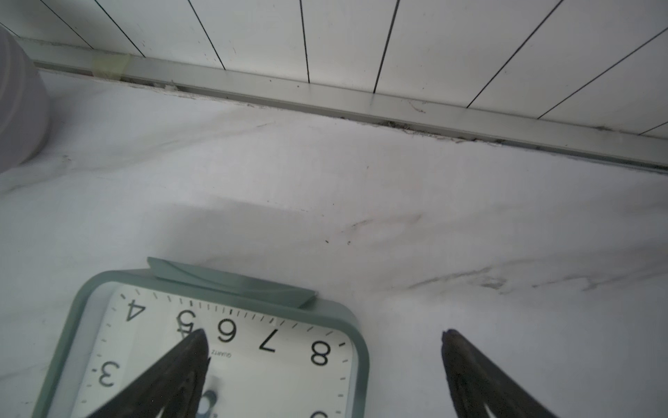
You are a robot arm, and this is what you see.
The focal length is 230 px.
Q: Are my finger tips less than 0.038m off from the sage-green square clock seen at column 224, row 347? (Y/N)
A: N
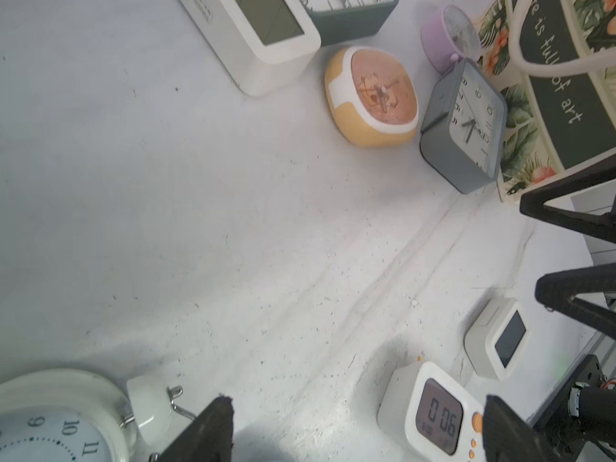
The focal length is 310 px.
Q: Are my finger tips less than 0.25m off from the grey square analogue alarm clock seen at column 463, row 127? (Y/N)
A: N
